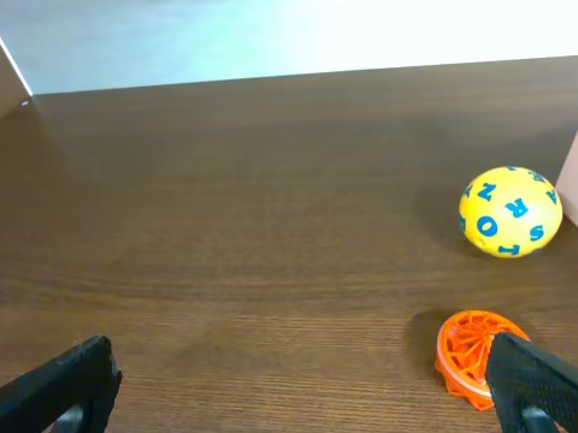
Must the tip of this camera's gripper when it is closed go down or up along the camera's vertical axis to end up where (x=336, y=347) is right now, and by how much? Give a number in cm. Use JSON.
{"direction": "down", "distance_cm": 5.0}

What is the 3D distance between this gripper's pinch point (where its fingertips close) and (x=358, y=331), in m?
0.173

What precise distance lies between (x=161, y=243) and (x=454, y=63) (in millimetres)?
476

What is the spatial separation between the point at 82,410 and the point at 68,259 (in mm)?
309

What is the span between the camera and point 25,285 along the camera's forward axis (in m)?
0.335

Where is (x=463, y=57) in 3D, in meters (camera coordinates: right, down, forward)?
(0.250, -0.229, 0.548)

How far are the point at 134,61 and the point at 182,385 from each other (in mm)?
539

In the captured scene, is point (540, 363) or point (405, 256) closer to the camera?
point (540, 363)

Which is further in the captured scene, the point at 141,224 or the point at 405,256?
the point at 141,224

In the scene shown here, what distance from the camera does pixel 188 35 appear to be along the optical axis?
22.87 inches

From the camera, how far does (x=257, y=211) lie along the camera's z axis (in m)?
0.365

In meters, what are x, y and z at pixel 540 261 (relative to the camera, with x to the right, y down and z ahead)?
(0.184, 0.033, 0.277)

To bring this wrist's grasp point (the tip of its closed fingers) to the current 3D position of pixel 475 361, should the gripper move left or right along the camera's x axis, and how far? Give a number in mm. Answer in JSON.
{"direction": "right", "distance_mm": 97}

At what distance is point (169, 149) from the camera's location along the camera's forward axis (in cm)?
47.4

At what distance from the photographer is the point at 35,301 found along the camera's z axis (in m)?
0.320

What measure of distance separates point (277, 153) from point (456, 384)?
0.987 ft

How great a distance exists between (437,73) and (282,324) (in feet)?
1.428

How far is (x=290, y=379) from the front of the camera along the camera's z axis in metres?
0.239

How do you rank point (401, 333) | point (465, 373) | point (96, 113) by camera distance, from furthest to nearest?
point (96, 113), point (401, 333), point (465, 373)

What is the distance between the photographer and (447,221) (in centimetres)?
32.1

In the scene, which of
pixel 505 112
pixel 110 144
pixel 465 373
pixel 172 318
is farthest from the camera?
pixel 110 144

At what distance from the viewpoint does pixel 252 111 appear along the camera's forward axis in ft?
1.715

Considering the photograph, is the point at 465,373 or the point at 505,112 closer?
the point at 465,373

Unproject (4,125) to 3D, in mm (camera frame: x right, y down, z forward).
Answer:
(-424, -135, 597)

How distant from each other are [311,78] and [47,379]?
560mm

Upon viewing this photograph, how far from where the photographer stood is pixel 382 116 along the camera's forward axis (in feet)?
1.528

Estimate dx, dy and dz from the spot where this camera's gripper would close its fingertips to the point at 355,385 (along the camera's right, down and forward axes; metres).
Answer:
(0.036, 0.067, 0.135)
